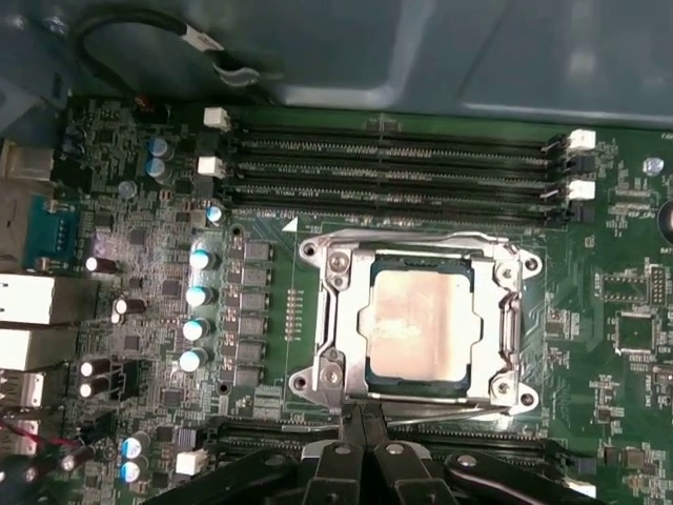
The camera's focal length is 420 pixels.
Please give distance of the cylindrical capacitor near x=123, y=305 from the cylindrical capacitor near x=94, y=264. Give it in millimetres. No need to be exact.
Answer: 21
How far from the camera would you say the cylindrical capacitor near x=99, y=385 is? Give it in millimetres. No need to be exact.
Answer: 166
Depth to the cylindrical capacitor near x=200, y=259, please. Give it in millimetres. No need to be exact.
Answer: 170
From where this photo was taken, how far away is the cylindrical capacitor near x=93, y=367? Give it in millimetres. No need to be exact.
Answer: 164
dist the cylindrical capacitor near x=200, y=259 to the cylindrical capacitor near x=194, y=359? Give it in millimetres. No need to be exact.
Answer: 40
